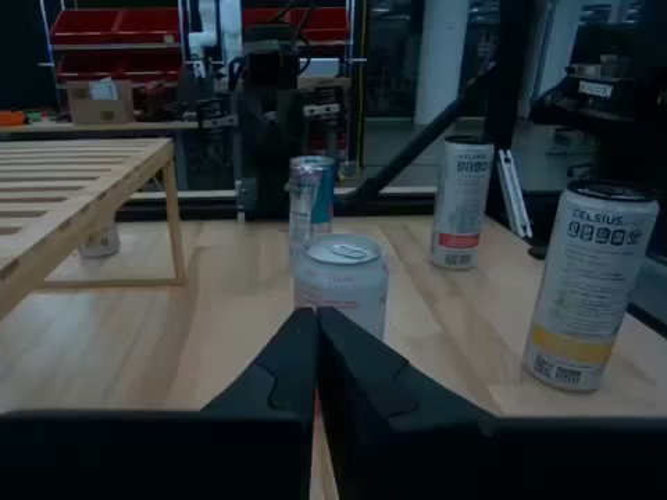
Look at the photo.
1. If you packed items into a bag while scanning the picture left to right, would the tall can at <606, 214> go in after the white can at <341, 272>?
Yes
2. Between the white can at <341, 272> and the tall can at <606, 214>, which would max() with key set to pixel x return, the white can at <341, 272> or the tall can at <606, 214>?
The tall can
